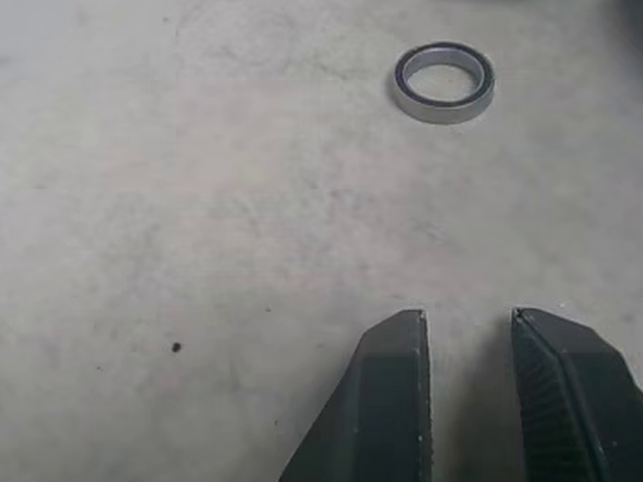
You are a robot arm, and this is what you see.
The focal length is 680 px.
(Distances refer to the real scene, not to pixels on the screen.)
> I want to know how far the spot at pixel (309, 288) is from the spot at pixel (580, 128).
2.4 inches.
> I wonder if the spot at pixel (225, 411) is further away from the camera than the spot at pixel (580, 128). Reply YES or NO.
NO.
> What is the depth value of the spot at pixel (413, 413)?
2.9 inches.
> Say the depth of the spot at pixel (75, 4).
6.5 inches.
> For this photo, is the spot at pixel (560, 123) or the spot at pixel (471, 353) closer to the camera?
The spot at pixel (471, 353).
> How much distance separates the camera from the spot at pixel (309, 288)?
4.4 inches.
